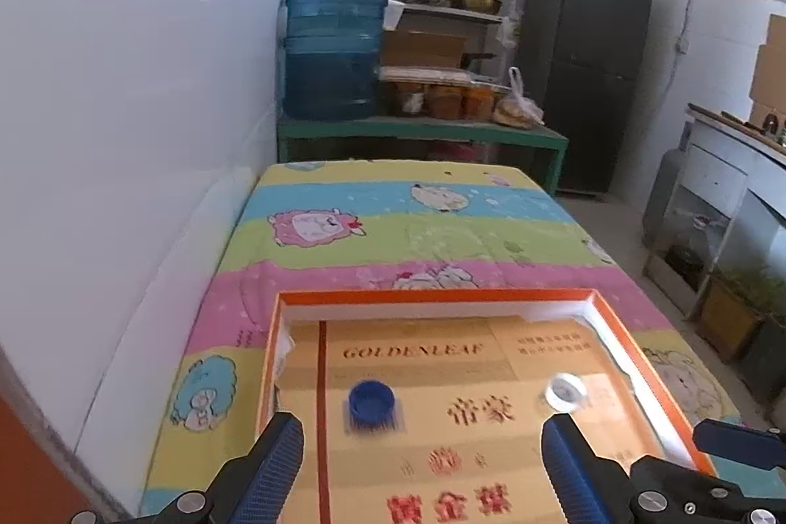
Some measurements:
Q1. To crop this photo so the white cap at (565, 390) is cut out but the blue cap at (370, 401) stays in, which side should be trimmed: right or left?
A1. right

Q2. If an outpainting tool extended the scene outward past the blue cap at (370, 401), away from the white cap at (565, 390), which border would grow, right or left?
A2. left

